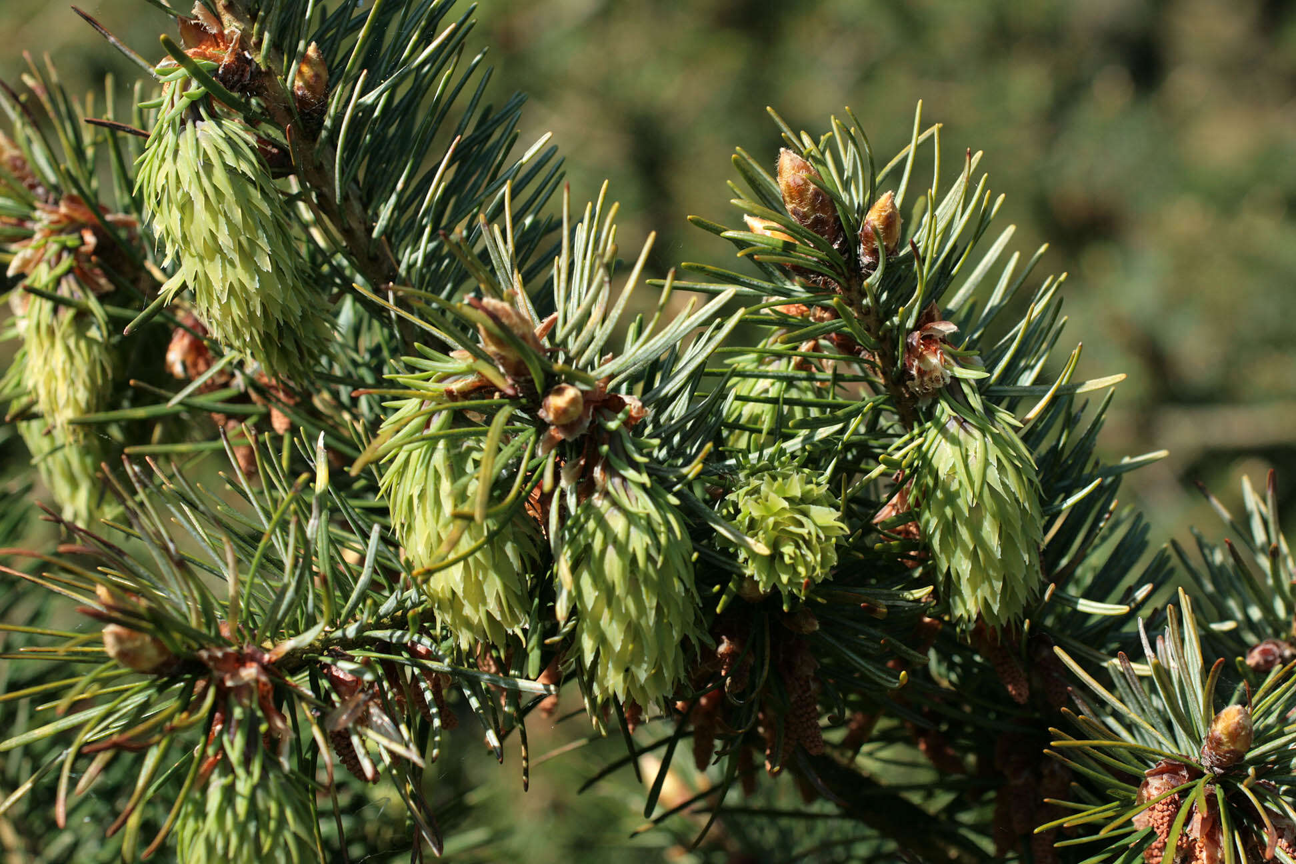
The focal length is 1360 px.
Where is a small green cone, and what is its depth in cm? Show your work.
Position in the image: (230, 237)
Endpoints: (165, 90), (300, 383)
Apparent size = sqrt((300 - 165)^2 + (383 - 90)^2) = 323 px
Real size ≈ 3.6 cm
Distance = focal length * real size / apparent size = 1360 * 3.6 / 323 = 15.2 cm
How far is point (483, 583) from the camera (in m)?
0.143
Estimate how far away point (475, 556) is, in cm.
14.2
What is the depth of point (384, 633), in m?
0.156
